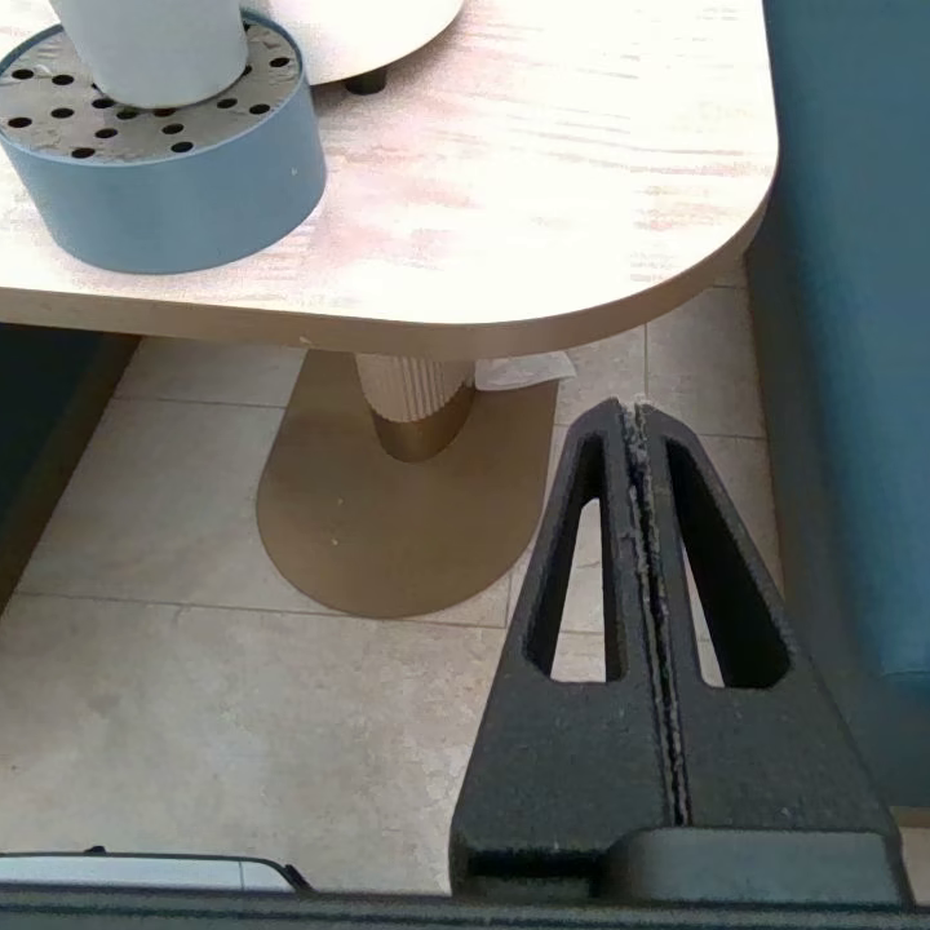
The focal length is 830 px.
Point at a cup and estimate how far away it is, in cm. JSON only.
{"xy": [153, 53], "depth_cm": 29.8}
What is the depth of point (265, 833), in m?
0.877
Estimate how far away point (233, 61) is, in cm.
32.2
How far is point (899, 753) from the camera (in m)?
0.695
